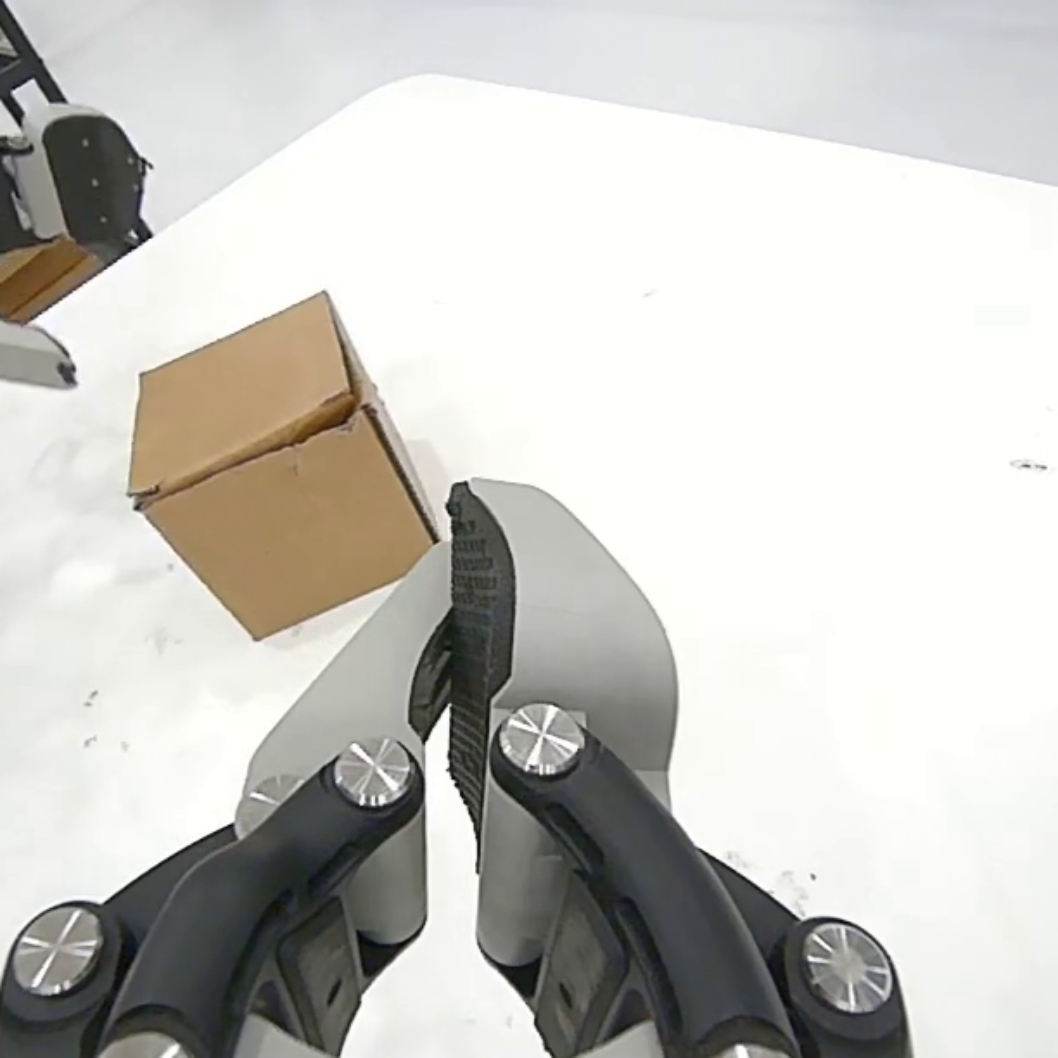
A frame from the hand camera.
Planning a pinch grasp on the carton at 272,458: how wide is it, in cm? 8.5 centimetres wide.
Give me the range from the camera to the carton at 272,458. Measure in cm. Estimated at 27.6 centimetres.
